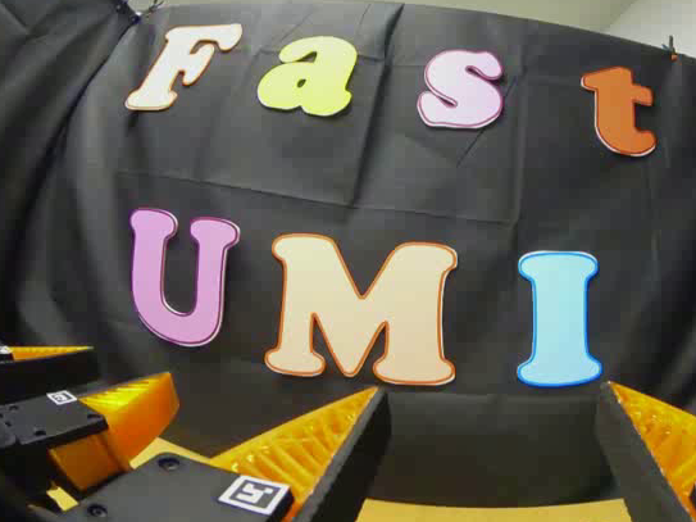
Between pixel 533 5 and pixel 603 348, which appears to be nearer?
pixel 603 348

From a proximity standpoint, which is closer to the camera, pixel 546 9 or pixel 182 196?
pixel 182 196

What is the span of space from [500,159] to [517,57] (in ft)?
1.164

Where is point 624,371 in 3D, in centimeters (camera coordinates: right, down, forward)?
(50.1, 26.4, 63.3)

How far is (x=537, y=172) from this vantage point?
77.6 cm

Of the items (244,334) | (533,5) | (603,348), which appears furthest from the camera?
(533,5)

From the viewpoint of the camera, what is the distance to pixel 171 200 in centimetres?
83.9

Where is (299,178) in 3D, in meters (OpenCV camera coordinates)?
(-0.106, -0.183, 0.829)

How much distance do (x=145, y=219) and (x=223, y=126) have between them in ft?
0.960

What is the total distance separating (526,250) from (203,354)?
69.5 cm

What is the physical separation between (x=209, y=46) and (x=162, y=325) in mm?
779

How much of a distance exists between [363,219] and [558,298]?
16.17 inches

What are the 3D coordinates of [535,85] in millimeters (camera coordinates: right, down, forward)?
(423, -478, 820)

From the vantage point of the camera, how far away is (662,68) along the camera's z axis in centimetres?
80.8

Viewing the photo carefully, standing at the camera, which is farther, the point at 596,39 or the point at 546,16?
the point at 546,16

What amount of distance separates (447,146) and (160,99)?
0.742 meters

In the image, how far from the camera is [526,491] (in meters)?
0.651

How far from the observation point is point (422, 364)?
2.395ft

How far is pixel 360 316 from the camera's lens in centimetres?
76.1

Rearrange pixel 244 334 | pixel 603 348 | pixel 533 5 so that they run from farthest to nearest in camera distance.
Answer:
pixel 533 5 → pixel 244 334 → pixel 603 348

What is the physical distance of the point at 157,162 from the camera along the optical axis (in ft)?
2.808

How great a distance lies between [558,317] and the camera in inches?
27.05

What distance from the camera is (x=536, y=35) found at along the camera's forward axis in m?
0.861
